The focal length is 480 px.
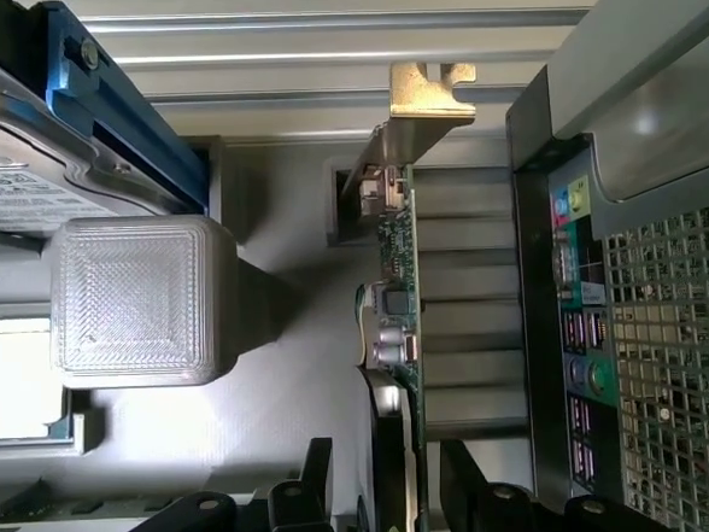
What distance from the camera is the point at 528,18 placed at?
237mm

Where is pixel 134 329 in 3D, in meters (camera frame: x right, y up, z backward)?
(-0.036, -0.010, -0.076)

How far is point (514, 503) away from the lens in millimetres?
93

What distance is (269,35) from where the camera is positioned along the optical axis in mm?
234

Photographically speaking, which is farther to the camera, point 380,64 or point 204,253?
point 380,64

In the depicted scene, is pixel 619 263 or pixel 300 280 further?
pixel 300 280

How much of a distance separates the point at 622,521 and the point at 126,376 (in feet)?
0.305

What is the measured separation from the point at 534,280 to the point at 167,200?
0.153 meters

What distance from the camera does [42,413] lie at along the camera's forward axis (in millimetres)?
195

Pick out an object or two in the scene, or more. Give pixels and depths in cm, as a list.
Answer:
- metal bracket [428,91]: 10.2 cm
- gpu [400,302]: 14.5 cm

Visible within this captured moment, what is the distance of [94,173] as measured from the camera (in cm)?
12.6

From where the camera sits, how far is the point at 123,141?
0.392ft

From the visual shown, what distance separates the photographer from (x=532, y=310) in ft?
0.677

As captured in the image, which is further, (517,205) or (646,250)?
(517,205)

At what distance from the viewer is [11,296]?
0.213 metres

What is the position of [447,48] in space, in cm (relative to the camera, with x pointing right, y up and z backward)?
(4.6, 10.7, -23.4)

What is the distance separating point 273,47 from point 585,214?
0.164 m

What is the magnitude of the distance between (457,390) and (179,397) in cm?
12.7
